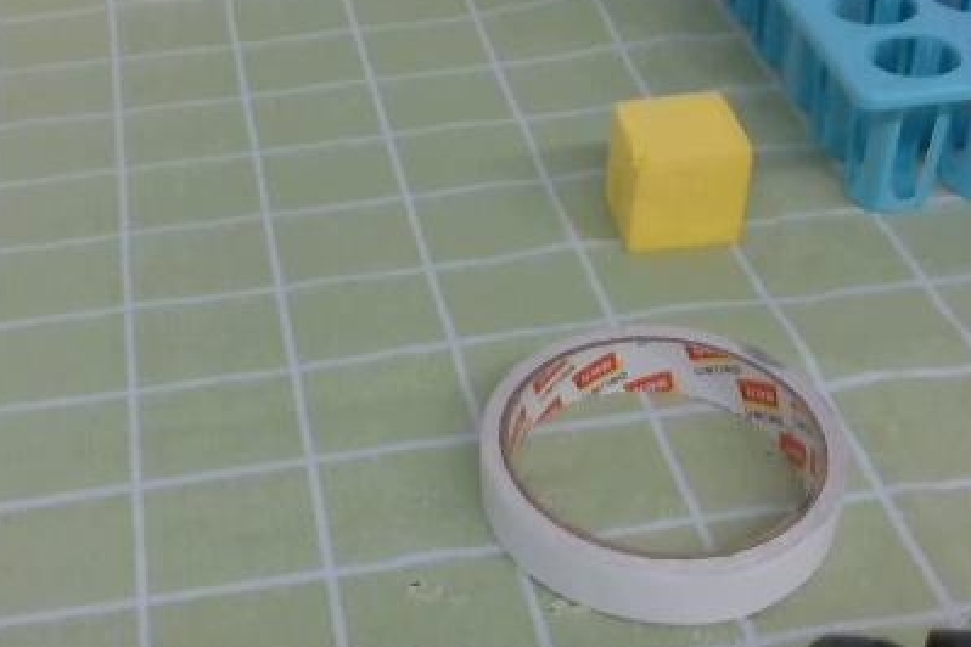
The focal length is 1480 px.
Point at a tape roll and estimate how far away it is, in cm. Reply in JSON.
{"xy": [599, 572], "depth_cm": 36.5}
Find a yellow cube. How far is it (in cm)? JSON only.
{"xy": [675, 183], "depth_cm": 46.7}
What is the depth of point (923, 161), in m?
0.486
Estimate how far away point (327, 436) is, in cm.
42.8
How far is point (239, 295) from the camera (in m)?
0.484
